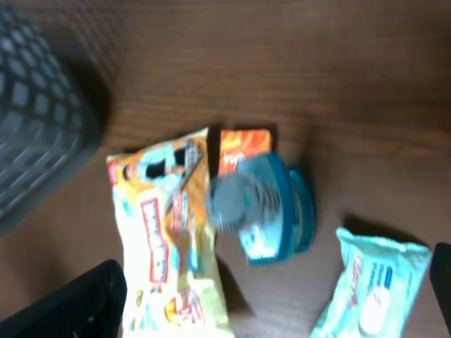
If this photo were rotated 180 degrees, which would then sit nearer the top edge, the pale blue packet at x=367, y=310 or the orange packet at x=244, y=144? The pale blue packet.
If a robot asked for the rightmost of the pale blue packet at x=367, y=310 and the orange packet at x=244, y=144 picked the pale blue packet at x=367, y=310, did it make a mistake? No.
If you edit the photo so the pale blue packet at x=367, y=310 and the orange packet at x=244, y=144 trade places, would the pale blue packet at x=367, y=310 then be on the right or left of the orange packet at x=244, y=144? Left.
